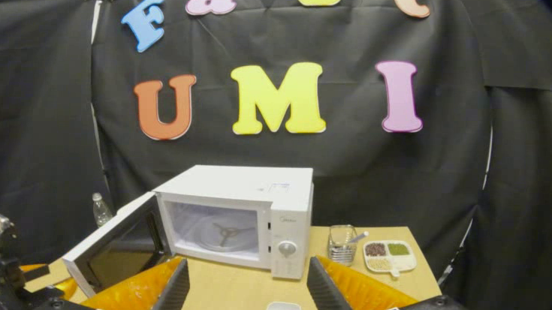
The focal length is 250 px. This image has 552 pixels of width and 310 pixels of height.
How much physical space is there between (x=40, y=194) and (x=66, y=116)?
42.1 cm

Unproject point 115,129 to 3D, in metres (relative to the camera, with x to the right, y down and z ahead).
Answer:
(-0.787, -0.159, 0.979)

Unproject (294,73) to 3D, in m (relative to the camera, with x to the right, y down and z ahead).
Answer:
(0.080, -0.353, 0.867)

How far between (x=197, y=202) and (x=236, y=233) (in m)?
0.208

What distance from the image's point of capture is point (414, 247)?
0.654 meters

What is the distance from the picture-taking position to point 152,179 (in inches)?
39.52

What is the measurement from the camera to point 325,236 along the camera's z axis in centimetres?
77.7

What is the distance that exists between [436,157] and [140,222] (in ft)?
3.397

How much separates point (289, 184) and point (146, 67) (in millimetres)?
882

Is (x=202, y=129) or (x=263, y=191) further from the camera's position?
(x=202, y=129)

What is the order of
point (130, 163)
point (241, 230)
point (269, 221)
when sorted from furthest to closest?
point (130, 163) > point (241, 230) > point (269, 221)

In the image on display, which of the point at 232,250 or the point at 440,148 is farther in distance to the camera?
the point at 440,148

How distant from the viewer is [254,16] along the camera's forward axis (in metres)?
0.831

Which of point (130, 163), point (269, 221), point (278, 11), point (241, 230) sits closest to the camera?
point (269, 221)

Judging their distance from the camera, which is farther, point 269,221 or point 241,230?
point 241,230

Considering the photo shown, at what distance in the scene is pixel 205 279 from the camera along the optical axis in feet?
1.721

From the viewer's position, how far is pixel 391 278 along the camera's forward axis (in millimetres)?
517

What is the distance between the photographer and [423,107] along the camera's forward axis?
0.768 m

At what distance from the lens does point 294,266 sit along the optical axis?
1.731ft

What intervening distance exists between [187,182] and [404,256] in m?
0.719

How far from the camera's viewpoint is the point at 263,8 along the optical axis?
81.8 cm

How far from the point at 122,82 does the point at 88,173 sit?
0.534 meters

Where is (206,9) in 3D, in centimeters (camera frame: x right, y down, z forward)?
(-26.9, -72.6, 81.8)
